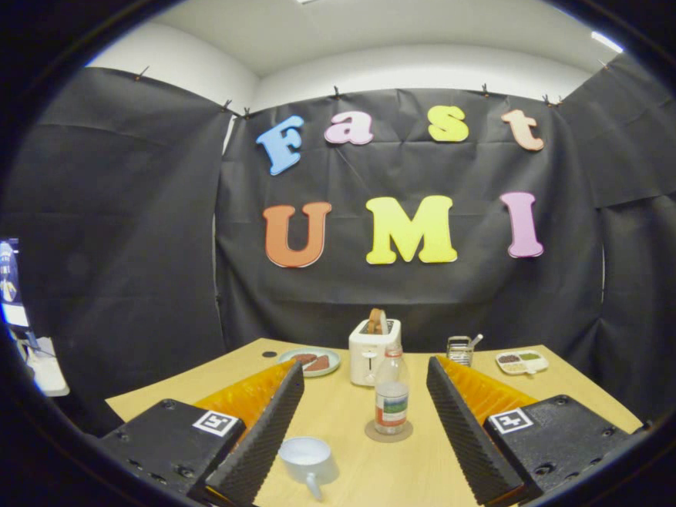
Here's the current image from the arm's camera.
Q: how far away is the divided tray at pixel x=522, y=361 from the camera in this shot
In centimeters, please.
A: Approximately 55.2 cm
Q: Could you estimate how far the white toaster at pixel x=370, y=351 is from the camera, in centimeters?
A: Approximately 57.8 cm
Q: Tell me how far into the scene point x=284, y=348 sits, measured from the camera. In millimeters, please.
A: Approximately 876 mm
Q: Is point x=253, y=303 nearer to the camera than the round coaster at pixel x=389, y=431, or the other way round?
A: The round coaster at pixel x=389, y=431
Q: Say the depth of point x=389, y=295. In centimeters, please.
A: Approximately 93.1 cm
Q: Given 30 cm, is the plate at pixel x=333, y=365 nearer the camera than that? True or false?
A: False
